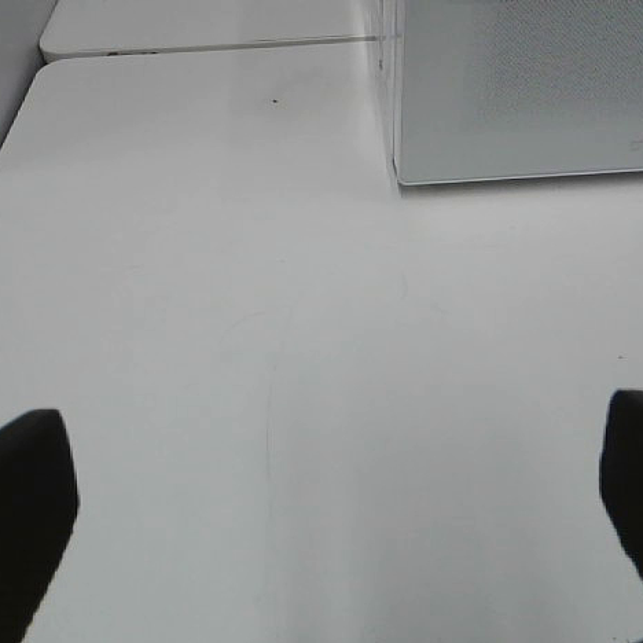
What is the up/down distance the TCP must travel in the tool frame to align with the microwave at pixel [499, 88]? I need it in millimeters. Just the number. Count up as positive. +42
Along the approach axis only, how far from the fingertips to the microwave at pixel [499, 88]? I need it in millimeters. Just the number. 384
